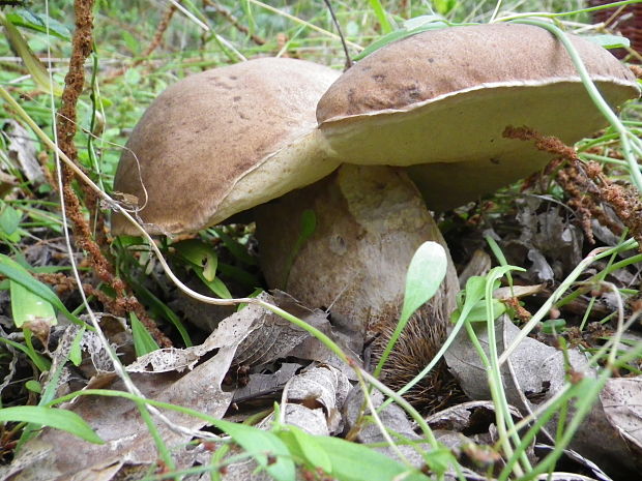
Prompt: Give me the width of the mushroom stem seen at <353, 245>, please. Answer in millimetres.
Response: Approx. 49 mm

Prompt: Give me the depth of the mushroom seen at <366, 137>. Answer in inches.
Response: Approx. 9.3 in

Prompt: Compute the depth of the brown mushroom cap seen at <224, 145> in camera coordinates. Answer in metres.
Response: Approx. 0.252 m

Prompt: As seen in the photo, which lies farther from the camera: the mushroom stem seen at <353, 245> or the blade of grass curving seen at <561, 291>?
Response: The mushroom stem

